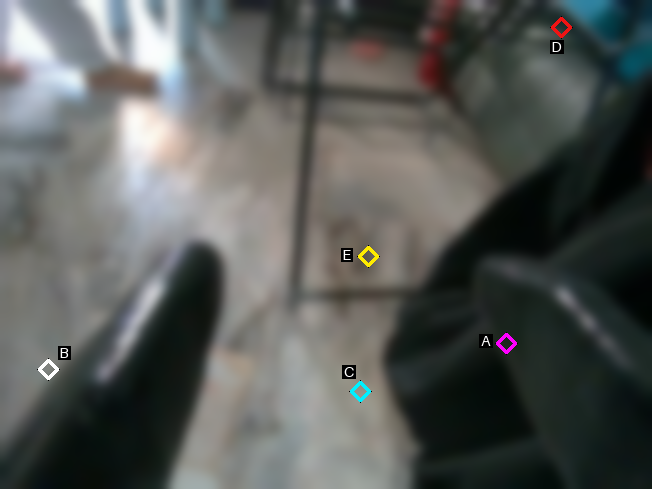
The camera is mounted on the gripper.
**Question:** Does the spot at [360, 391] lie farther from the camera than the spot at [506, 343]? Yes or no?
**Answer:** Yes

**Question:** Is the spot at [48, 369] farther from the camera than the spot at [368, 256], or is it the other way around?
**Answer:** The spot at [368, 256]

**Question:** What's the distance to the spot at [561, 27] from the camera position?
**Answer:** Approximately 87.2 cm

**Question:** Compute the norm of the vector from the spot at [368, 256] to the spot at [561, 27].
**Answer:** Approximately 64.1 cm

